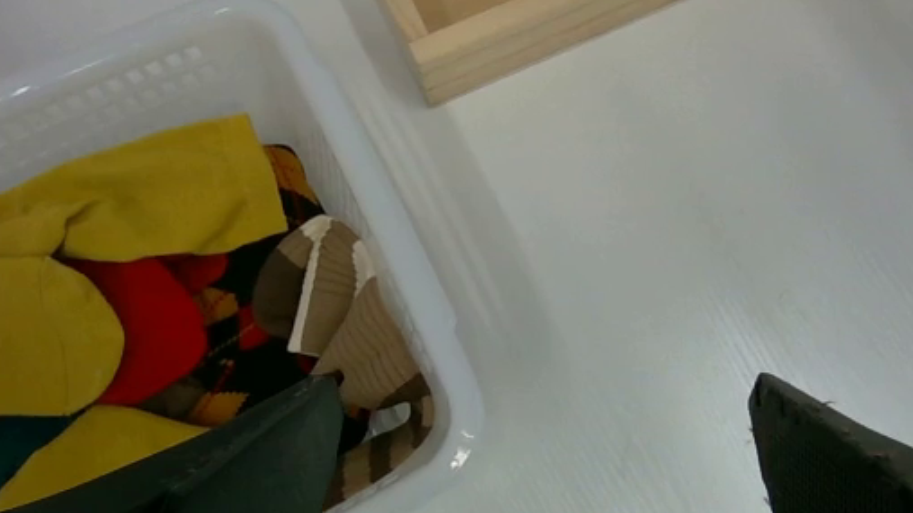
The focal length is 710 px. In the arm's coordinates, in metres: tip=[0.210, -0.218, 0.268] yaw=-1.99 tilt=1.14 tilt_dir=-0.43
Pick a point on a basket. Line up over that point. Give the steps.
Basket: pixel (222, 54)
Going straight down, the gripper lands at: (533, 458)
Gap right in the picture ≈ -0.158 m
Gap up in the picture ≈ 0.196 m
Picture right, in the arm's axes = (cos(yaw), sin(yaw)) = (cos(-1.99), sin(-1.99)) = (-0.407, -0.913)
Picture up, in the arm's axes = (-sin(yaw), cos(yaw)) = (0.913, -0.407)
Move = gap right × picture right + gap up × picture up = -0.158 × (-0.407, -0.913) + 0.196 × (0.913, -0.407) = (0.243, 0.064) m
New position = tip + move = (0.210, -0.218) + (0.243, 0.064) = (0.453, -0.154) m
Distance to move = √(0.243² + 0.064²) = 0.251 m
Lined up before moving (within 0.02 m)? 0.251 ≥ 0.02, so no
